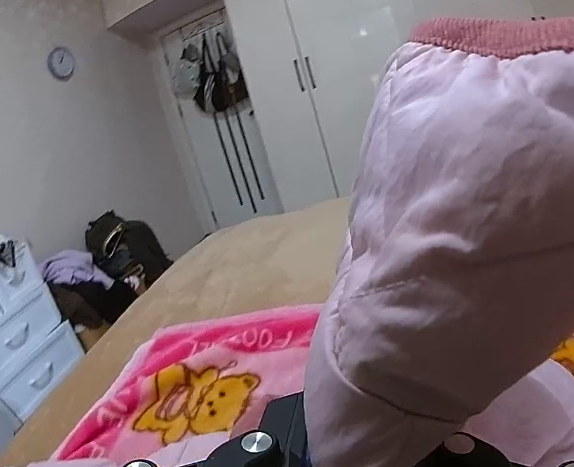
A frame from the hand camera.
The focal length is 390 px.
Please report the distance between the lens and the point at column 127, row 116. It's roughly 282.2 centimetres from the lens.
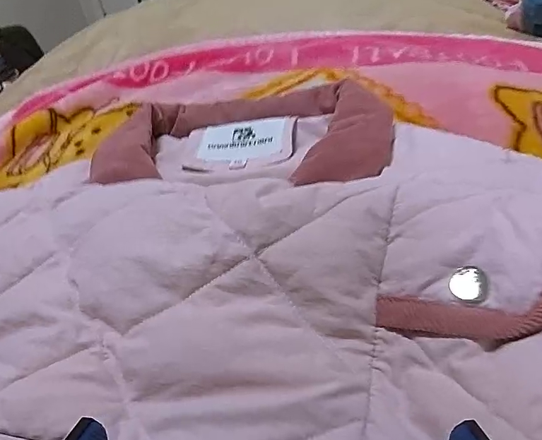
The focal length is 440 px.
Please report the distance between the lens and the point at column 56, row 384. It's roughly 14.0 centimetres from the lens.
